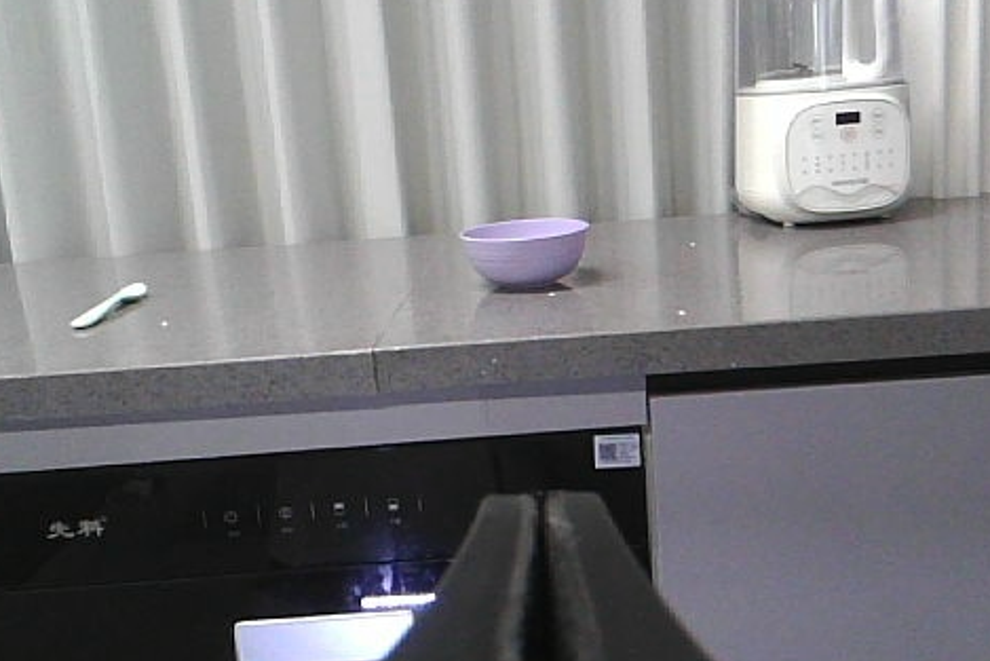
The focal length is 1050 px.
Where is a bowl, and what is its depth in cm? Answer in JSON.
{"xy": [518, 252], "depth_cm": 102.1}
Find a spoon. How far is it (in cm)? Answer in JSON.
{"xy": [134, 290], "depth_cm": 115.8}
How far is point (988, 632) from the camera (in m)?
0.94
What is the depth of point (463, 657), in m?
0.08
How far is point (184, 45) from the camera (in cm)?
144.8
